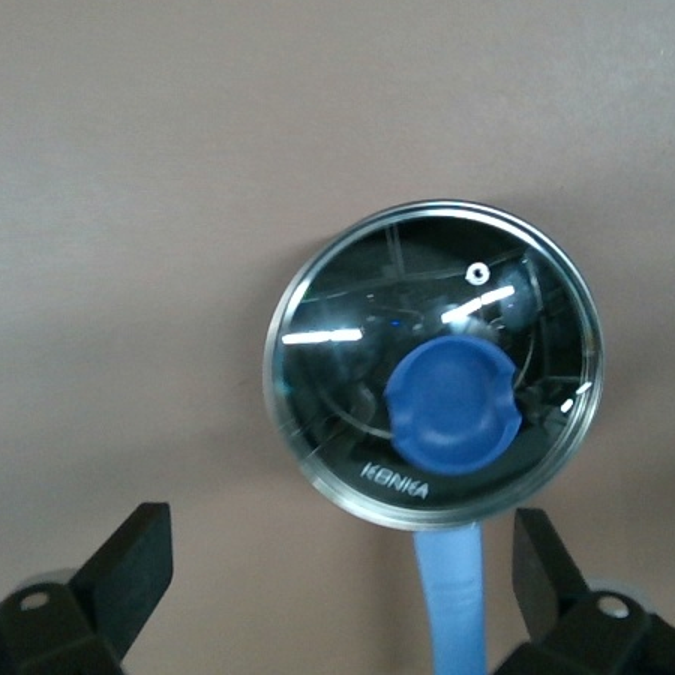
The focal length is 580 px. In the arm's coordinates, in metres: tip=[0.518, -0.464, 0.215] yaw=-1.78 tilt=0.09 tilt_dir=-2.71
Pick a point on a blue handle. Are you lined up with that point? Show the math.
Blue handle: at (453, 608)
Going straight down, the gripper lands at: (345, 397)
Error right in the picture ~ 0.056 m
Error up in the picture ~ -0.119 m
Picture right, in the arm's axes = (cos(yaw), sin(yaw)) = (cos(-1.78), sin(-1.78)) = (-0.208, -0.978)
Picture up, in the arm's axes = (-sin(yaw), cos(yaw)) = (0.978, -0.208)
Move = error right * picture right + error up * picture up = 0.056 * (-0.208, -0.978) + (-0.119) * (0.978, -0.208) = (-0.128, -0.030) m
Goal = tip + move = (0.518, -0.464) + (-0.128, -0.030) = (0.390, -0.494) m
Length of the move = sqrt((-0.128)**2 + (-0.030)**2) = 0.131 m
Lined up (within 0.02 m)? 0.131 >= 0.02, so no
